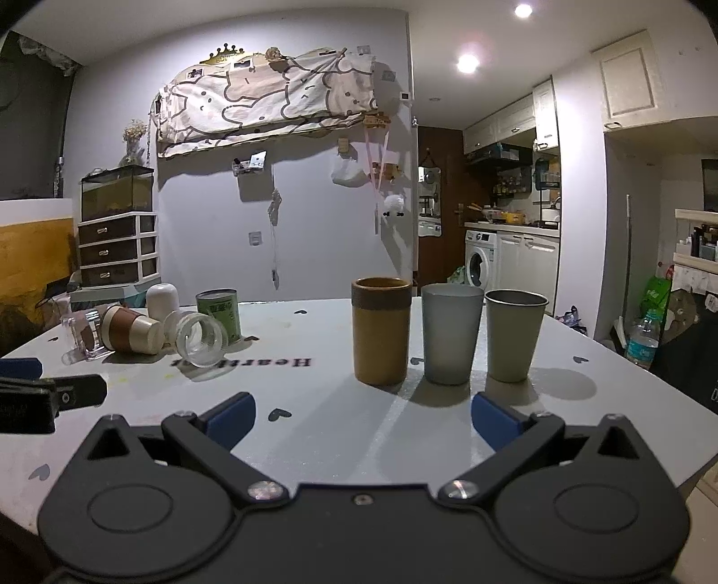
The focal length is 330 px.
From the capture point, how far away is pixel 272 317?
2.184ft

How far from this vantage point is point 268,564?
38mm

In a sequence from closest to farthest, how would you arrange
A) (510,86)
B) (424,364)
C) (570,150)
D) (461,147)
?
(424,364)
(570,150)
(510,86)
(461,147)

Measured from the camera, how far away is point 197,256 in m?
1.299

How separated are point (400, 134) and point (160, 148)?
103.8 centimetres

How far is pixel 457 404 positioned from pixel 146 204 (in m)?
1.411

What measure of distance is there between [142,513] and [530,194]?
10.927ft

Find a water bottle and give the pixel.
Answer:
(642, 335)

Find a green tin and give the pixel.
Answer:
[219, 312]

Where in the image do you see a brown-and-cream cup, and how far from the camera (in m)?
[130,329], 0.436 m

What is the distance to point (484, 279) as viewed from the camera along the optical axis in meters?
2.877

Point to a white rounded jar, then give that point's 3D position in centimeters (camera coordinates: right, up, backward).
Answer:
(163, 300), at (-34.4, 2.0, -49.3)

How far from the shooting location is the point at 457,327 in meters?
0.367

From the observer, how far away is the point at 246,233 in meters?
1.303

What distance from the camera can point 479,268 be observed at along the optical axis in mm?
3042

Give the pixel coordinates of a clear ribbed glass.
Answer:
(201, 339)

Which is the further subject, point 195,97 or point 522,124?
point 522,124

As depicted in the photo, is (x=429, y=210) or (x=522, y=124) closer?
(x=522, y=124)

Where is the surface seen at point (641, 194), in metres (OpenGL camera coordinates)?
(1.565, 0.669, -1.331)

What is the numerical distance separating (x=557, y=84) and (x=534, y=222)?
4.331 ft

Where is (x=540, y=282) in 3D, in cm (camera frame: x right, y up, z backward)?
(119.4, 19.9, -206.1)

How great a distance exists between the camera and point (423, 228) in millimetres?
3411
